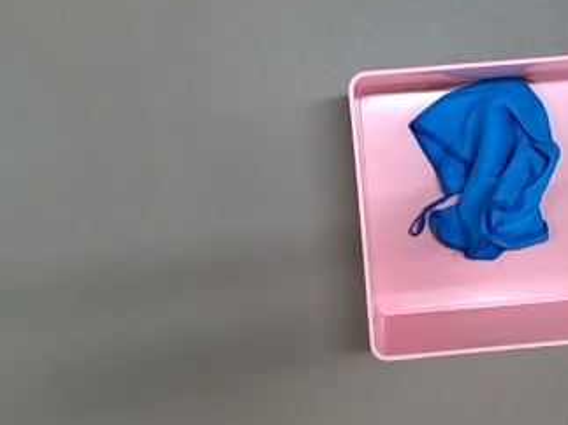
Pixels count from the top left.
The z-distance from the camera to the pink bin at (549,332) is 586 mm.
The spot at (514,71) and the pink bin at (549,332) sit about 234 mm from each other.
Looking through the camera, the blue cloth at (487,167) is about 597 mm away.
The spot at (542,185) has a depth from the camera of 593 mm.
